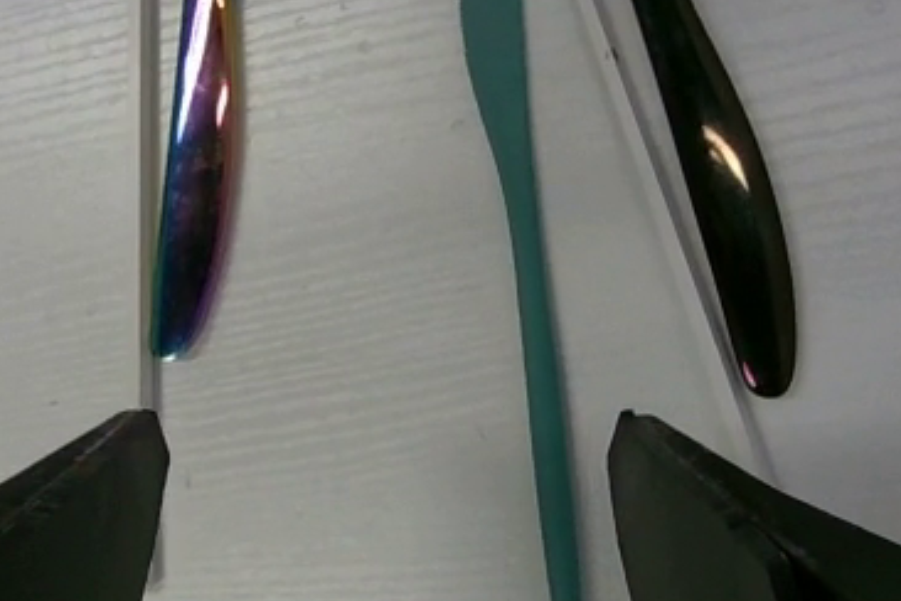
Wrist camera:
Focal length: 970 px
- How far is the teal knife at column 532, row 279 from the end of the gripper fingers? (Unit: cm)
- 9.0cm.
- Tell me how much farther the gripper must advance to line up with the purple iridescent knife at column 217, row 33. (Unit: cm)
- 12.2cm.
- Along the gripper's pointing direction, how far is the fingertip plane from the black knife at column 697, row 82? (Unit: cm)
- 9.4cm.
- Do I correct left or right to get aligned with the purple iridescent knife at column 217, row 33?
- Left.
